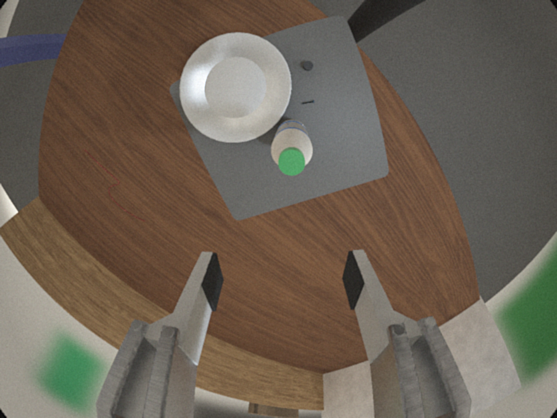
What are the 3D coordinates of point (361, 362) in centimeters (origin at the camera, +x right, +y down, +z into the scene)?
(49.6, 91.6, 97.3)

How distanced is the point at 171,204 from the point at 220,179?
154mm

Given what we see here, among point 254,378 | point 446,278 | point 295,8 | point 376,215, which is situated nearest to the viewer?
point 295,8

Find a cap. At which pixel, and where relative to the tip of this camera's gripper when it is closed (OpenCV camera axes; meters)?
(308, 66), offset (0.047, -0.266, 0.186)

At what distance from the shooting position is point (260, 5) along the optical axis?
250 millimetres

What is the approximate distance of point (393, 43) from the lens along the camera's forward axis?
888 millimetres

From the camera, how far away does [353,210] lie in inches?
17.68

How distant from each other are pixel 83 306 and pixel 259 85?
2.970 feet

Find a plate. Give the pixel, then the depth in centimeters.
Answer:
(235, 87), 33.1 centimeters

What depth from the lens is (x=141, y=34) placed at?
0.870 ft

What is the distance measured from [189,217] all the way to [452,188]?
186.9 centimetres

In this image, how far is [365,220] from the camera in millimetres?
461

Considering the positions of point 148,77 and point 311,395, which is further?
point 311,395

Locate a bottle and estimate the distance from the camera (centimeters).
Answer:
[292, 155], 22.5 centimeters

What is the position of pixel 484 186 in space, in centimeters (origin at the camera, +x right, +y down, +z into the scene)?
(187.7, -20.8, 128.4)

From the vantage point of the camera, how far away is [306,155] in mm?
255

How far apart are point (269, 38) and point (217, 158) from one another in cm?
25.1

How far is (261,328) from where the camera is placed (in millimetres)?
745

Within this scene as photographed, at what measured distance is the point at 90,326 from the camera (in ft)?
1.524

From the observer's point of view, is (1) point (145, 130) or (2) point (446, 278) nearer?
(1) point (145, 130)
